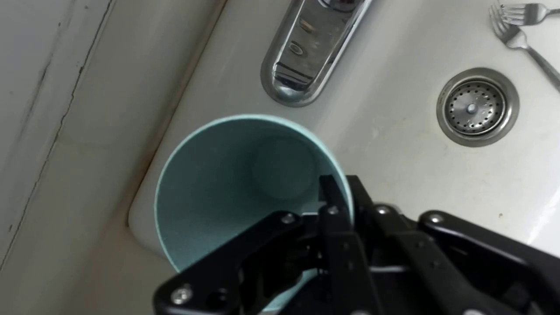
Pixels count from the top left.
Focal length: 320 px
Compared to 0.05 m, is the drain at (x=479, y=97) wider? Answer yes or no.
yes
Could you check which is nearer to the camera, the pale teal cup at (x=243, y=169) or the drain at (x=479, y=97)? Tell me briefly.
The pale teal cup is closer to the camera.
